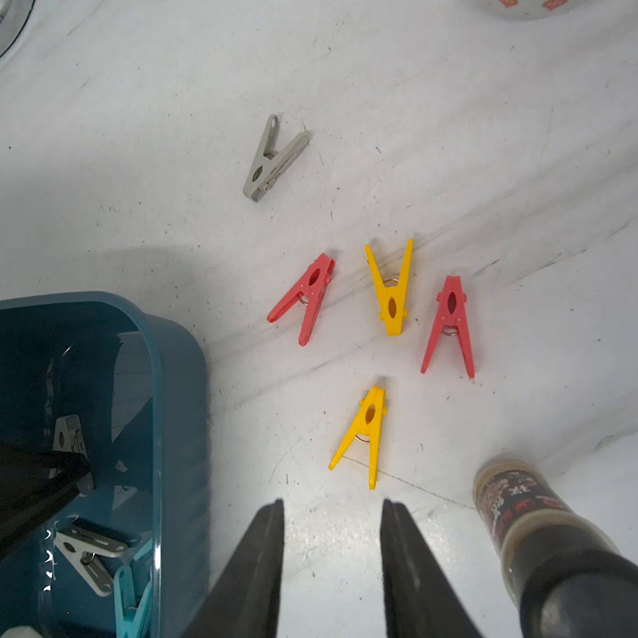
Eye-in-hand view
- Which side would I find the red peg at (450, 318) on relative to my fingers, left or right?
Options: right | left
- right
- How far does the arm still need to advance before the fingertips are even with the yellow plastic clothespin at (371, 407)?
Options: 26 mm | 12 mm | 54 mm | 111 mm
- 111 mm
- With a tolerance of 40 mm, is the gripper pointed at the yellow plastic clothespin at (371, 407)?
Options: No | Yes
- No
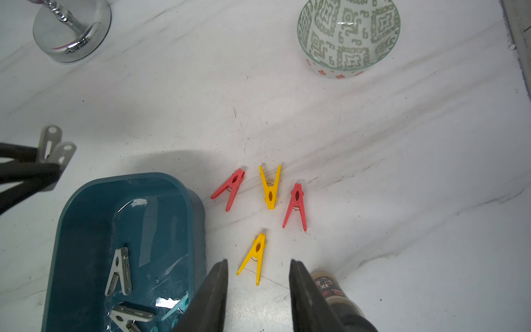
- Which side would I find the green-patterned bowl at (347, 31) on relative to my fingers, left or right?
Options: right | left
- right
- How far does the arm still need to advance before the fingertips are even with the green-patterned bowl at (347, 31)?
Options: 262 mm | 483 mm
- 262 mm
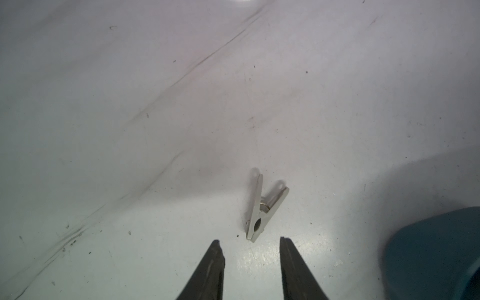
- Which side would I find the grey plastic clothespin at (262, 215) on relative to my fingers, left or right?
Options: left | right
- right
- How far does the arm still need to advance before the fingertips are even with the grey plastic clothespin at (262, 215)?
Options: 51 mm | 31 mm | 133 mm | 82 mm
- 51 mm
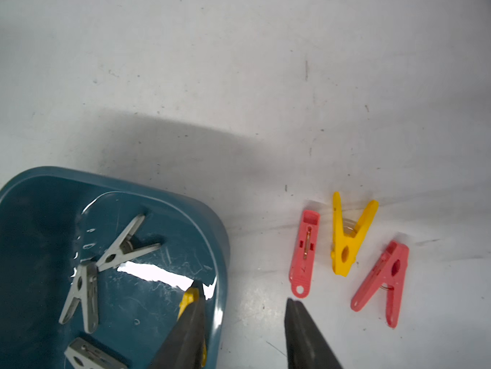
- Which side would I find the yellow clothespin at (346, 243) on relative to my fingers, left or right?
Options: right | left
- right
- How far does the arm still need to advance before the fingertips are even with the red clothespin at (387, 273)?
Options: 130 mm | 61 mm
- 61 mm
